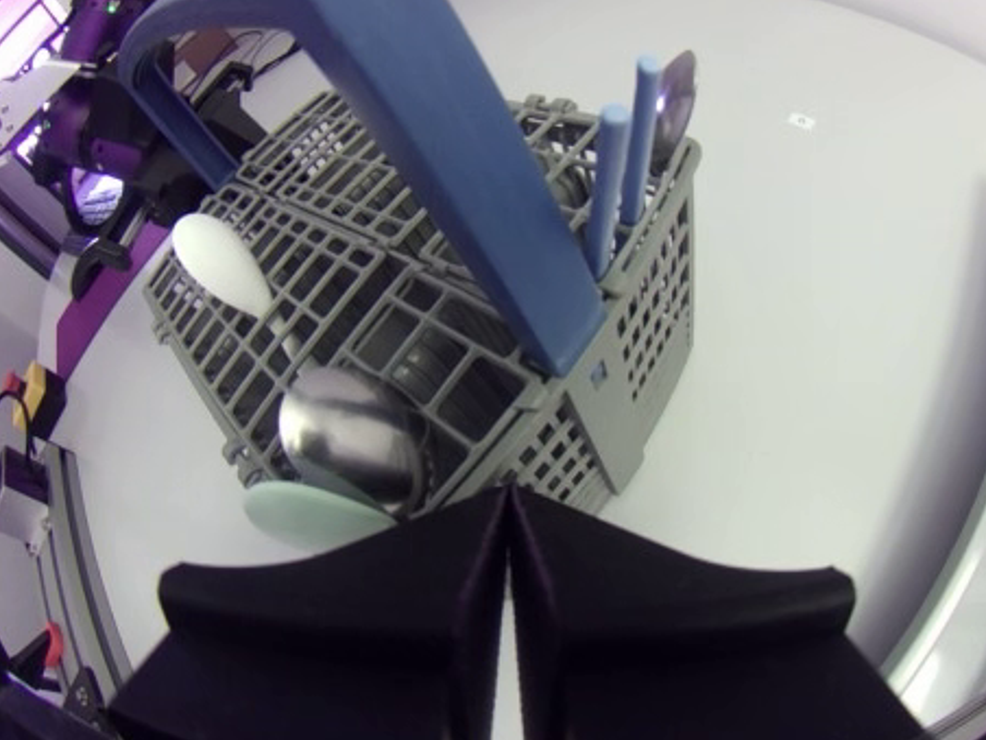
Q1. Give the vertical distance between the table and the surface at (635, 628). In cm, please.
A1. It's 16.2cm up.

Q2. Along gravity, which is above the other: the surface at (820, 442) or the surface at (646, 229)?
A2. The surface at (646, 229) is higher.

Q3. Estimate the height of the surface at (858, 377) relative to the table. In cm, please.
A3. It's 0.0cm up.

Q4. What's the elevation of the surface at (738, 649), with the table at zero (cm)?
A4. It's 15.5cm up.

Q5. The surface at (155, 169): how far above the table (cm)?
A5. Its height is 14.9cm.

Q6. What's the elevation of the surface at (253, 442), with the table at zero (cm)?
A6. Its height is 12.0cm.

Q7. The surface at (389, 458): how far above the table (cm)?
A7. It's 13.9cm up.

